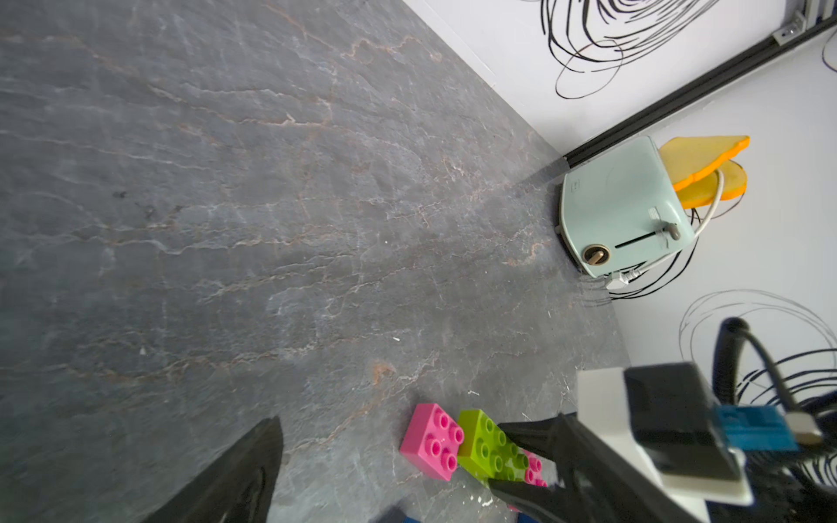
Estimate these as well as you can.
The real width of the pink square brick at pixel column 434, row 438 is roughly 0.037 m.
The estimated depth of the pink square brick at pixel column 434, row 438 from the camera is 0.187 m.
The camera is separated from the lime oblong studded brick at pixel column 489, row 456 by 0.202 m.
